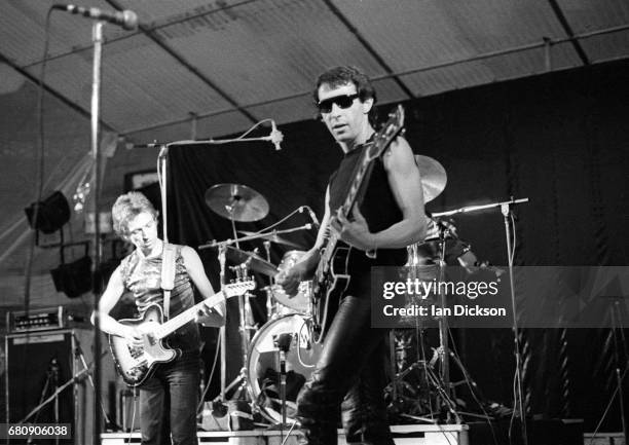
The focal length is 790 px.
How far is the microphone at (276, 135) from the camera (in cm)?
594.1
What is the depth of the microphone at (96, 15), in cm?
325.0
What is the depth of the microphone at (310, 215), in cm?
734.4
